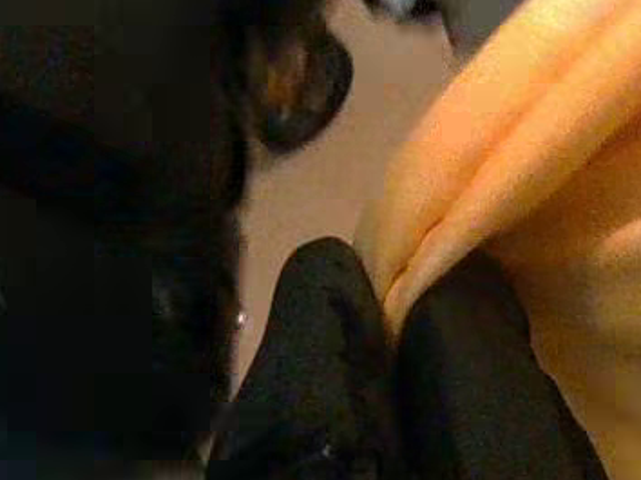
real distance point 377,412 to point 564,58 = 0.037 m
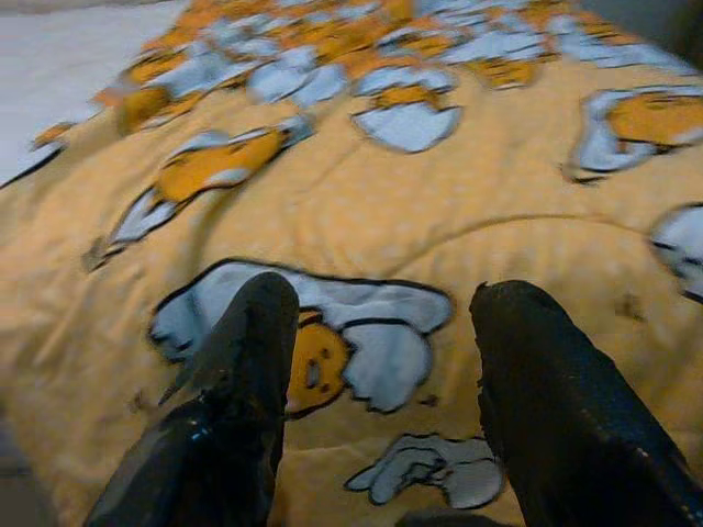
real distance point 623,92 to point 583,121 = 0.096 m
